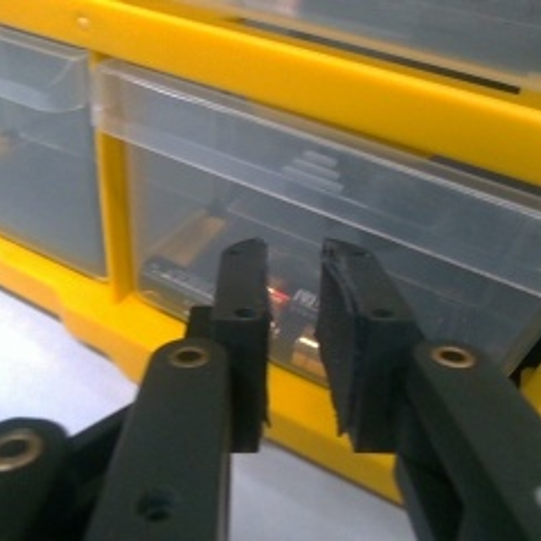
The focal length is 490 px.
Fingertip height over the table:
7.1 centimetres
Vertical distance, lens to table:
14.7 centimetres
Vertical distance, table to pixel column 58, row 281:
2.6 centimetres
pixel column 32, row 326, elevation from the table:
0.0 centimetres
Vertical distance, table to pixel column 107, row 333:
2.2 centimetres
